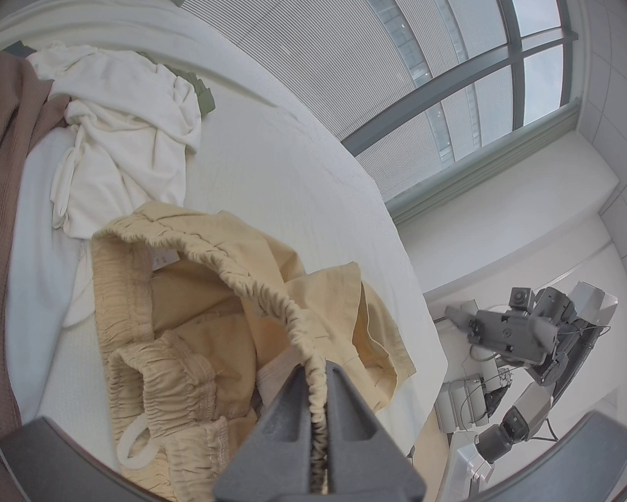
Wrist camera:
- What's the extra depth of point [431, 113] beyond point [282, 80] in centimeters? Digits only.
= 21.3
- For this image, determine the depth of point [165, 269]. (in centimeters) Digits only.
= 12.0
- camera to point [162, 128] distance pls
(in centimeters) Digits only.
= 14.0
